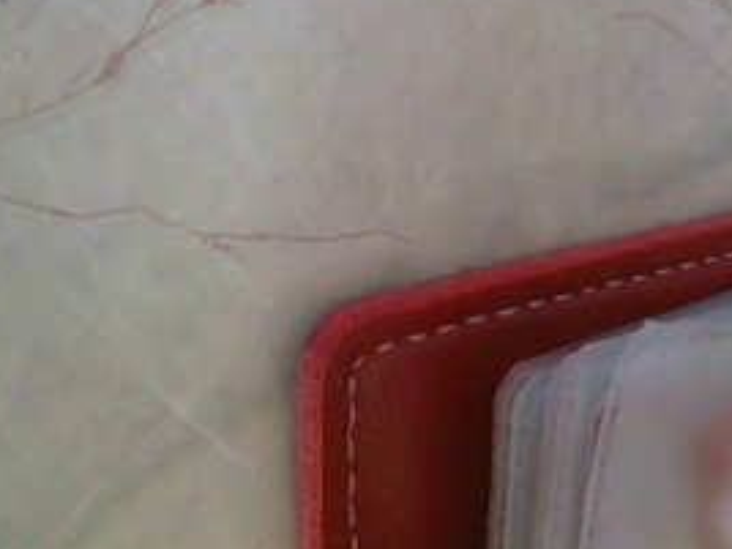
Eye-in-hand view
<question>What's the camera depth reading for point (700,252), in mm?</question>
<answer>97</answer>
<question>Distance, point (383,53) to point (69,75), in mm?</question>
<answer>23</answer>
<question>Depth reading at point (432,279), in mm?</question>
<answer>87</answer>
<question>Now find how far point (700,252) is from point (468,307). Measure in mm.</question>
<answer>27</answer>
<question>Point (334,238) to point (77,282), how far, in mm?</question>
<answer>20</answer>
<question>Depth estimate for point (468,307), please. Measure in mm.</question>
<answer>84</answer>
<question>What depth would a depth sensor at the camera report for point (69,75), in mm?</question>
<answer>67</answer>
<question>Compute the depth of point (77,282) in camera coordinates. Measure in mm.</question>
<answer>71</answer>
